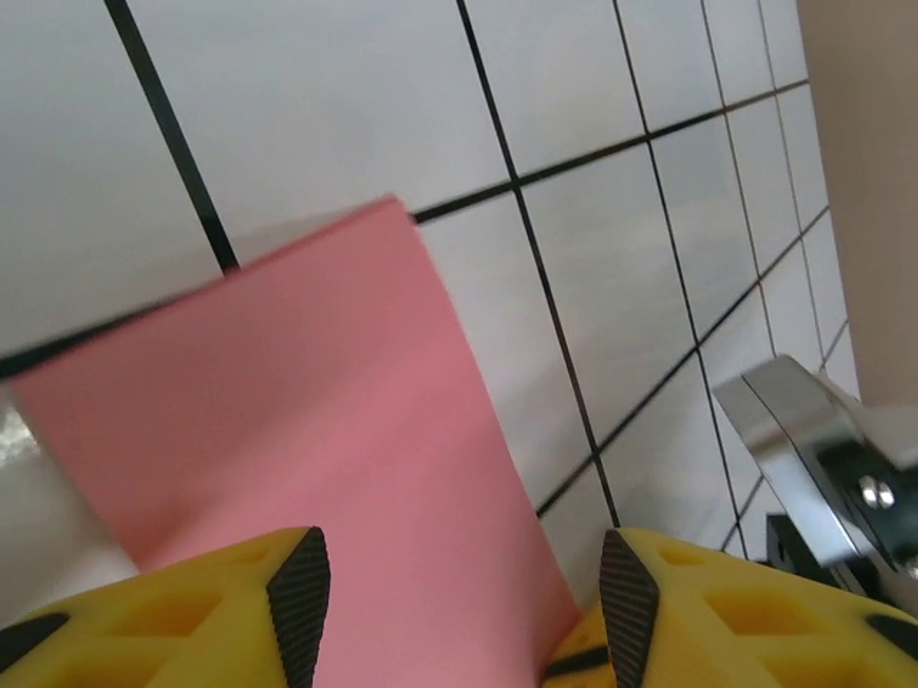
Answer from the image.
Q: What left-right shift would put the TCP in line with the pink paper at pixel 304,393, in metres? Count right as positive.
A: -0.036
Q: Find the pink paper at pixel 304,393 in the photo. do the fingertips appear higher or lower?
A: Lower
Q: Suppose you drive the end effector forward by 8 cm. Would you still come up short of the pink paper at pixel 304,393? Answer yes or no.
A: No
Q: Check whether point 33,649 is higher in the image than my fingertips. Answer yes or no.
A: No
